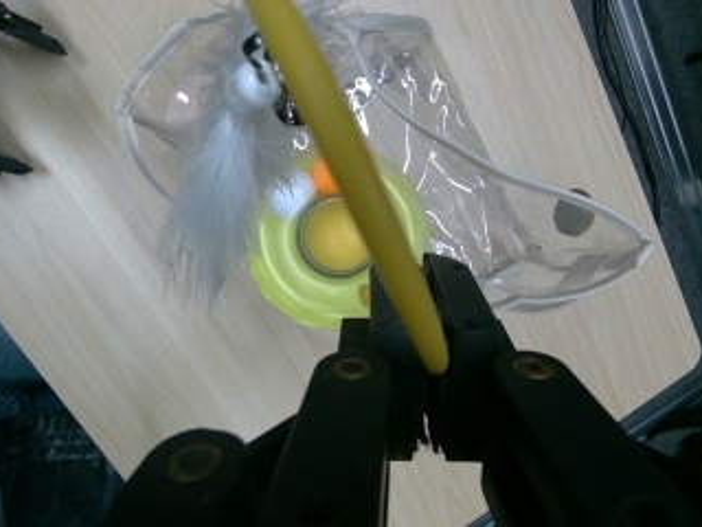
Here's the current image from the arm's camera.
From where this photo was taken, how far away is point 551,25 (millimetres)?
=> 458 mm.
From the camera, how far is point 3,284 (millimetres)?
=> 413 mm.
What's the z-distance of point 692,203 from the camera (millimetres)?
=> 1225 mm.
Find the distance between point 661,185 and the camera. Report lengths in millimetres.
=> 1209 mm.
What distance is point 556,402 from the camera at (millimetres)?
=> 64 mm.
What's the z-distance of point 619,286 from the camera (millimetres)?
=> 516 mm.
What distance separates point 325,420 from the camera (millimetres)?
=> 63 mm.
